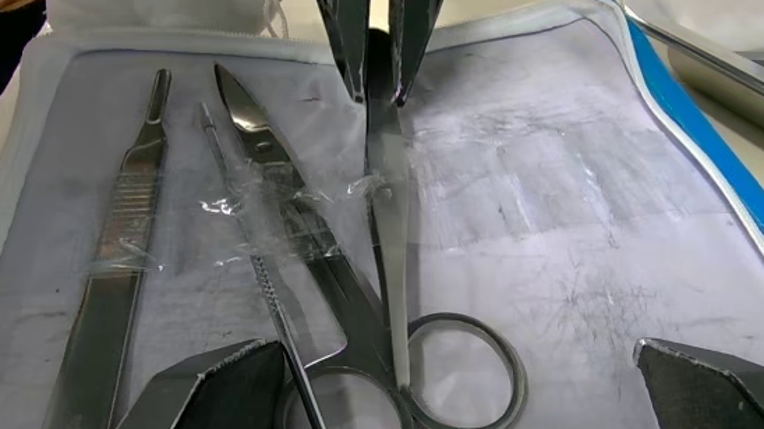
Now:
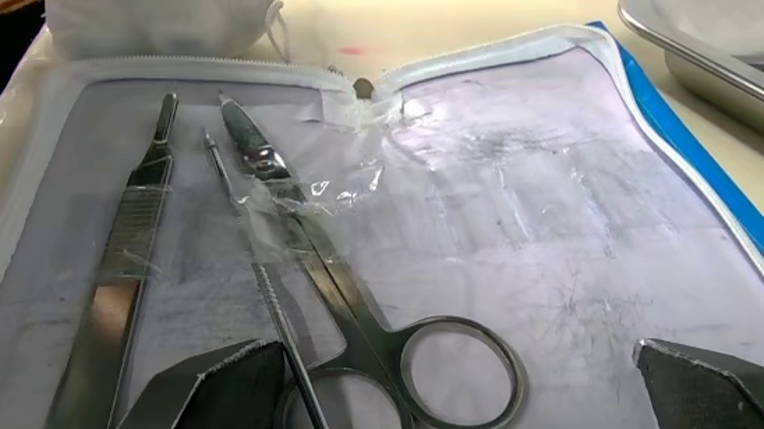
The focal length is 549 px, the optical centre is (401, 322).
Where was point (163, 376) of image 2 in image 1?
on the gripper
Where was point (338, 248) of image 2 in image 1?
[337, 239]
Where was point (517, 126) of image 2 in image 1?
[521, 102]
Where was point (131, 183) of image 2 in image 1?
[125, 167]
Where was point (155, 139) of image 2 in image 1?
[148, 119]
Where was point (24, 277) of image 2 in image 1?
[17, 267]
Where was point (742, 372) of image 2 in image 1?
on the gripper
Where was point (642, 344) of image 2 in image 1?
on the gripper
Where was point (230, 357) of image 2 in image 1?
on the gripper
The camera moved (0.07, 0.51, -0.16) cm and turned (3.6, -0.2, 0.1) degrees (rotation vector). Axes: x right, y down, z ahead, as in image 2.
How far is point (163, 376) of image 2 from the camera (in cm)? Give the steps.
In image 1: it moves with the camera, so can't triangulate
Estimated depth ≈ 7.5 cm
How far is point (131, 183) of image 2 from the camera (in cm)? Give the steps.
In image 1: (125, 167)
Lens distortion: small
With the camera's turn undone = (125, 167) rotated by (-3.6, 0.2, -0.1) degrees = (131, 204)
Shift in y = 204 − 183 = 21 px
Pixels from centre = 204 − 322 = -118 px
Depth = (focal length × move down − pixels from centre × move ahead) / shift = (549 × 0.51 − (-118) × (-0.16)) / 21 = (279.99 − 18.88) / 21 = 261.11 / 21 = 12.4 cm
